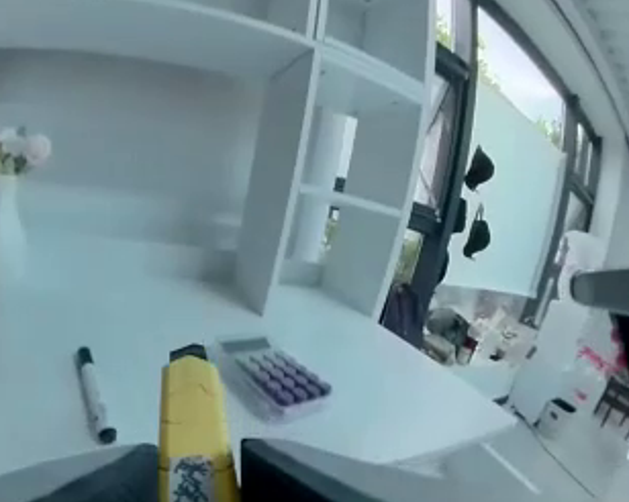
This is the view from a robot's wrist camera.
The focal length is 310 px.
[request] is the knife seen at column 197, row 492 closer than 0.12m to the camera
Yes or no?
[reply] Yes.
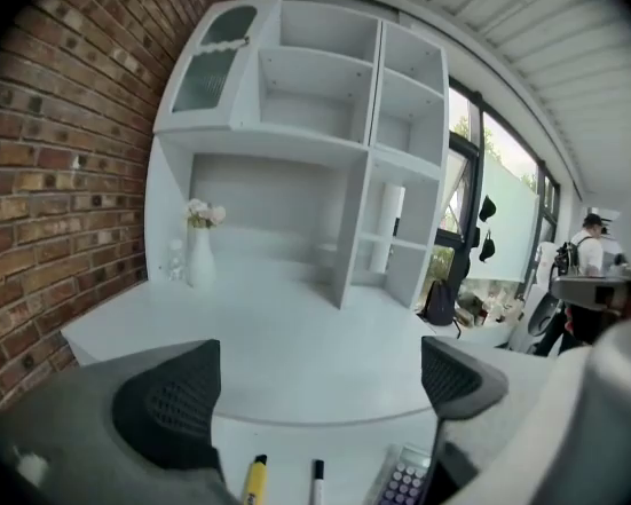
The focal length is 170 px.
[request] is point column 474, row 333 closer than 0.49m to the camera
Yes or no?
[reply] No.
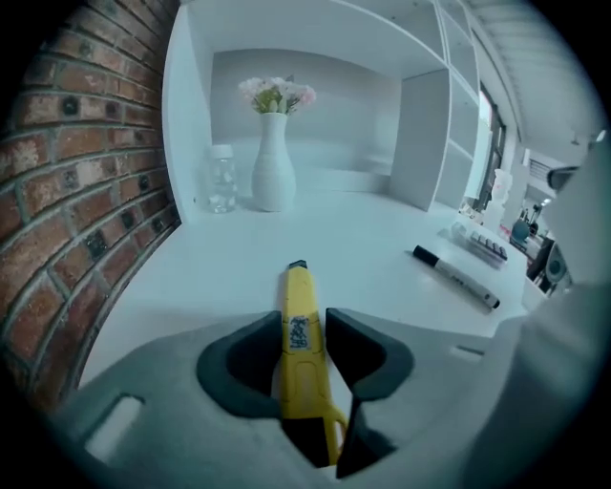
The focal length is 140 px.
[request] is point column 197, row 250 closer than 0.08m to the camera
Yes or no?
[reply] No.
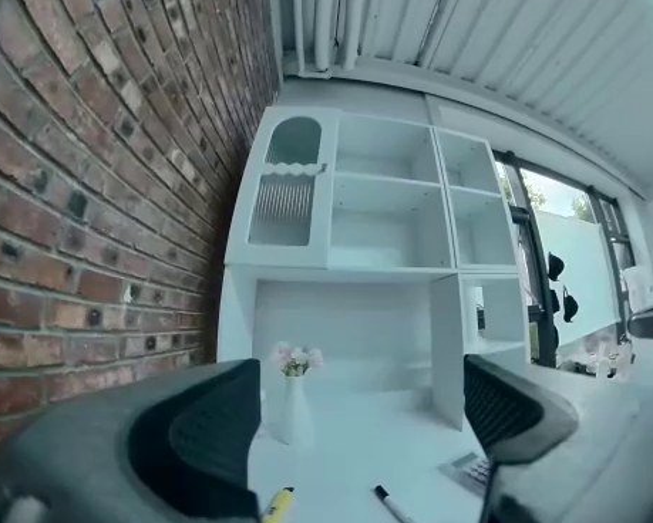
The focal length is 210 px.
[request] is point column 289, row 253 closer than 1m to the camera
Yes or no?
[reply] Yes.
